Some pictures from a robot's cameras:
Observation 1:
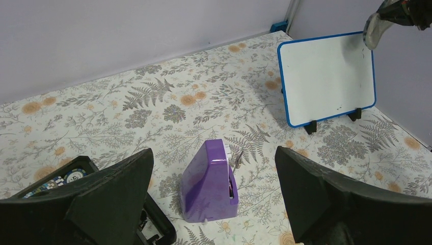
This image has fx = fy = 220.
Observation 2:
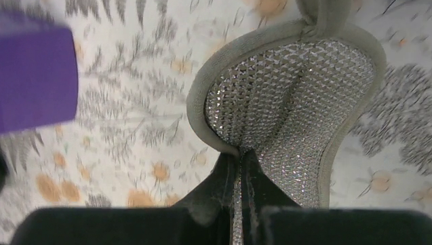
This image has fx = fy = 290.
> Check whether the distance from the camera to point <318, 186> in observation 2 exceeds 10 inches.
nope
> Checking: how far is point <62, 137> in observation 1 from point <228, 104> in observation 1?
around 16.2 inches
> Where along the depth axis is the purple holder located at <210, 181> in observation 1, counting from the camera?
around 12.2 inches
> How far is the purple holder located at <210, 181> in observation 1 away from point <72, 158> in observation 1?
around 13.5 inches
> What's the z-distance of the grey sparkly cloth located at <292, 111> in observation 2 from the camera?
around 4.7 inches
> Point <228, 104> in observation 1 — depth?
around 23.9 inches
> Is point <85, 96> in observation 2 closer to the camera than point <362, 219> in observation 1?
nope
